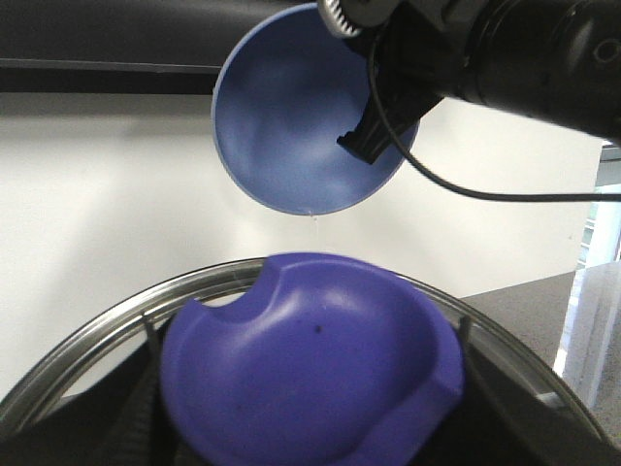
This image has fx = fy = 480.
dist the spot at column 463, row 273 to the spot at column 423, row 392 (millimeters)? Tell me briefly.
I'd say 652 mm.
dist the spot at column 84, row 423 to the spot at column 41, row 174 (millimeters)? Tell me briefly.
I'd say 411 mm.
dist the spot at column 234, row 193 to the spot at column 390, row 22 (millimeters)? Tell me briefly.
I'd say 282 mm.
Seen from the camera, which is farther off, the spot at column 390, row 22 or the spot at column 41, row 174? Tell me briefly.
The spot at column 41, row 174.
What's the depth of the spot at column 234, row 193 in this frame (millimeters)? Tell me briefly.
It's about 513 mm away.
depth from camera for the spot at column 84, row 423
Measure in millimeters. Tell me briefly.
It's roughly 74 mm from the lens.
